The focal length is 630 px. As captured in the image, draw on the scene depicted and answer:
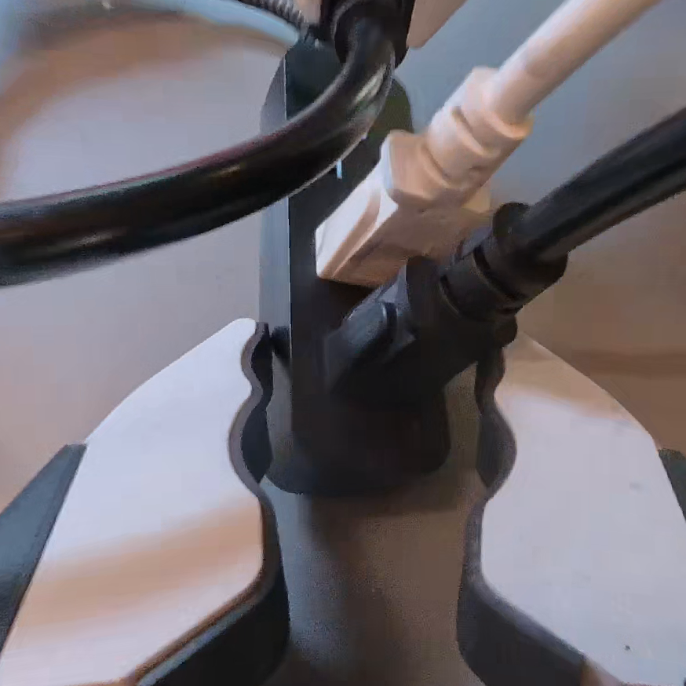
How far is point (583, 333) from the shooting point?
0.615 feet

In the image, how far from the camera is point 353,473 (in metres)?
0.129

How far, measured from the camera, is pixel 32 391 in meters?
0.153

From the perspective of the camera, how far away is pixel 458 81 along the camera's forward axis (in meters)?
0.224

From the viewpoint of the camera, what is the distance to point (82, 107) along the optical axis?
19.2 centimetres

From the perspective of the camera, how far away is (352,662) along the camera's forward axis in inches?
5.41

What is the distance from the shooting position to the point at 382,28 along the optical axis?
0.407ft

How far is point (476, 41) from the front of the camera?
23.5 centimetres

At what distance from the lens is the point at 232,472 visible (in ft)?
0.288

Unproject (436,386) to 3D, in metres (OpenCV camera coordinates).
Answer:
(0.019, 0.009, 0.123)
